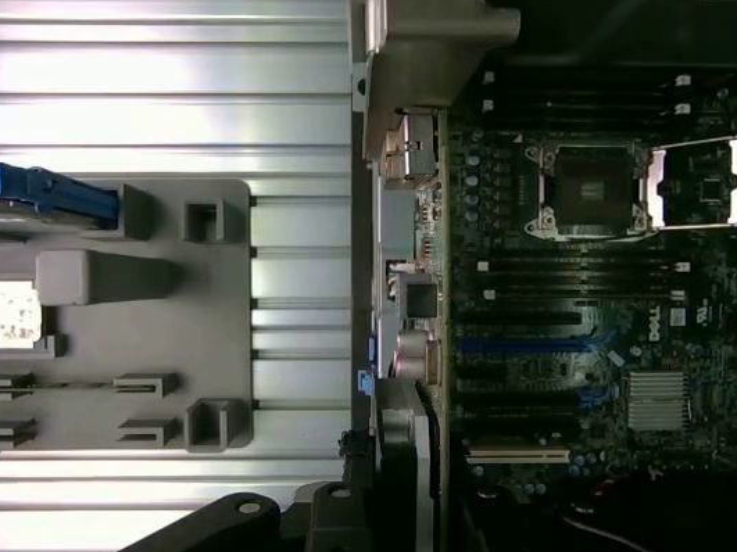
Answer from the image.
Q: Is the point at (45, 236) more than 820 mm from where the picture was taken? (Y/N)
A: N
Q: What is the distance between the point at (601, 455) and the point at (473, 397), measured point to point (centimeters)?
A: 10.8 cm
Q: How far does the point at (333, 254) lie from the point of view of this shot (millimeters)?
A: 427 mm
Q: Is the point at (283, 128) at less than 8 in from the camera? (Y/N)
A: N
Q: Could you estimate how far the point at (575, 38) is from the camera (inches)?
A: 14.4 in
